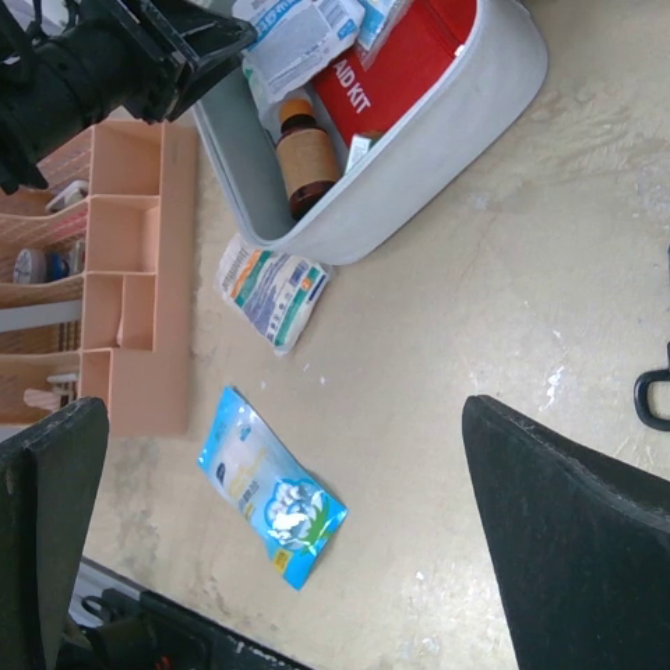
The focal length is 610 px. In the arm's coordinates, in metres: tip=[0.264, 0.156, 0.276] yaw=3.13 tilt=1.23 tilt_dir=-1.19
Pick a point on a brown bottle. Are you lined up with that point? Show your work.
Brown bottle: at (310, 168)
Where the gripper would land if lowered vertically: (639, 426)
Gap right in the picture ≈ -0.192 m
Gap up in the picture ≈ 0.197 m
Picture right, in the arm's axes = (cos(yaw), sin(yaw)) = (cos(3.13), sin(3.13)) = (-1.000, 0.012)
Picture up, in the arm's axes = (-sin(yaw), cos(yaw)) = (-0.012, -1.000)
Move = gap right × picture right + gap up × picture up = -0.192 × (-1.000, 0.012) + 0.197 × (-0.012, -1.000) = (0.190, -0.199) m
Target = tip + move = (0.264, 0.156) + (0.190, -0.199) = (0.454, -0.043) m
Distance to move = √(0.190² + (-0.199)²) = 0.275 m
Lined up (within 0.02 m)? 0.275 ≥ 0.02, so no
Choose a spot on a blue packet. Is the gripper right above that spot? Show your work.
Blue packet: at (260, 480)
Where the gripper would land if lowered vertically: (639, 426)
Gap right in the picture ≈ -0.293 m
Gap up in the picture ≈ -0.040 m
Picture right, in the arm's axes = (cos(yaw), sin(yaw)) = (cos(3.13), sin(3.13)) = (-1.000, 0.012)
Picture up, in the arm's axes = (-sin(yaw), cos(yaw)) = (-0.012, -1.000)
Move = gap right × picture right + gap up × picture up = -0.293 × (-1.000, 0.012) + (-0.040) × (-0.012, -1.000) = (0.293, 0.036) m
Target = tip + move = (0.264, 0.156) + (0.293, 0.036) = (0.557, 0.192) m
Distance to move = √(0.293² + 0.036²) = 0.295 m
Lined up (within 0.02 m)? 0.295 ≥ 0.02, so no
